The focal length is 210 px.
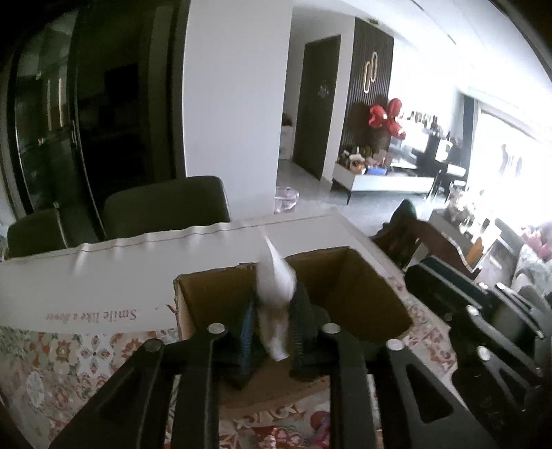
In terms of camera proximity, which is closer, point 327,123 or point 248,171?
point 248,171

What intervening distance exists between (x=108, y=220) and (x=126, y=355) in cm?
38.4

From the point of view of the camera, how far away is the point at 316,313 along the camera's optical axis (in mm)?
91

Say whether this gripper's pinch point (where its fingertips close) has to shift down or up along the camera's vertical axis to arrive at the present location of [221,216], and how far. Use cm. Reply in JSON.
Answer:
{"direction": "up", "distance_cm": 8.6}

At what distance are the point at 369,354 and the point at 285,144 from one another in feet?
11.809

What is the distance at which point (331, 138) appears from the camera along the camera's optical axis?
95.37 inches

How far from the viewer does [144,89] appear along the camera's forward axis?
89.9 cm

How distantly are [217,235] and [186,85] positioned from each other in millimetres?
917

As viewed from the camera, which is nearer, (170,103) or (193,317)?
(193,317)

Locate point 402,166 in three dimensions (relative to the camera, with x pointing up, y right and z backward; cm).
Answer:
(103.7, 197.4, -269.5)

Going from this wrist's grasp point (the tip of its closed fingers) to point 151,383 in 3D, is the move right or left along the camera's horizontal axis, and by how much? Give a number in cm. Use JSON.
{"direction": "left", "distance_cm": 3.9}

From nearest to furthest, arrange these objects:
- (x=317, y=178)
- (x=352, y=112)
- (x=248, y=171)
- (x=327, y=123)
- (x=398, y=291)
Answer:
(x=398, y=291)
(x=248, y=171)
(x=352, y=112)
(x=327, y=123)
(x=317, y=178)

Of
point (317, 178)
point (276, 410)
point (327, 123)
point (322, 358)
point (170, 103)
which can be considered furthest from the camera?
point (317, 178)

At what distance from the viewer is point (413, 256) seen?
633mm

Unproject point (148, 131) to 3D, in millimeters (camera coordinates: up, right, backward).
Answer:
(658, -797, -1068)

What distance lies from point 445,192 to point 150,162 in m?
4.506

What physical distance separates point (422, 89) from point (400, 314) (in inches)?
141.90

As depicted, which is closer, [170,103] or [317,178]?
[170,103]

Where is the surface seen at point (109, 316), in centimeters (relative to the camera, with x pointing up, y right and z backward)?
(-15.7, -31.4, -29.4)

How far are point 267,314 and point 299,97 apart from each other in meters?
3.615

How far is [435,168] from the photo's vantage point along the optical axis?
2.672 m

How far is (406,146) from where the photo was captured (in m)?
2.516

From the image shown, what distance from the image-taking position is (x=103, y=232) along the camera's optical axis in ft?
4.038

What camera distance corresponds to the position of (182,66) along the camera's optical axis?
0.775 metres

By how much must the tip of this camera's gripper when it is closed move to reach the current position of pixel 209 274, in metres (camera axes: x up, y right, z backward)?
(-0.008, -0.070, -0.091)

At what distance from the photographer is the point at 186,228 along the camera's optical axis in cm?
55.6

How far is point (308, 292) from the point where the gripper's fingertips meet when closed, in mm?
191
